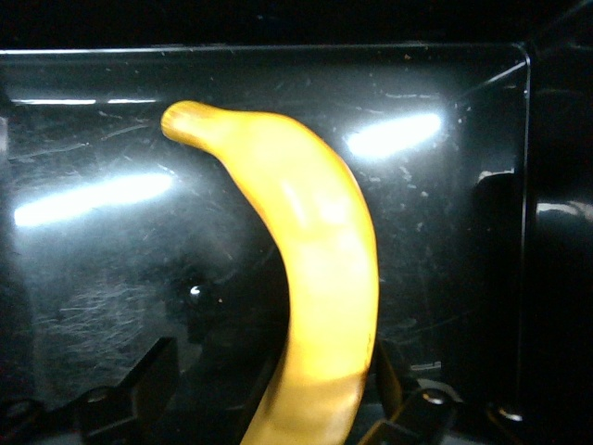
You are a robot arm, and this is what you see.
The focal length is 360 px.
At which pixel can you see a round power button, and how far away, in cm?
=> No round power button in view, so I can't say.
Find a banana. Give the pixel, then the depth in cm.
=> x=320, y=278, 12.3 centimetres
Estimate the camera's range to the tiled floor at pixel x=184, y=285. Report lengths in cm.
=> I can't answer that: there isn't a tiled floor in the photo.
Give me the depth of the spot at x=311, y=79. Report lengths in cm.
=> approximately 15.6 centimetres
Could you estimate how far the spot at x=182, y=200 is from the camera? Report lengths in cm.
=> approximately 16.0 centimetres
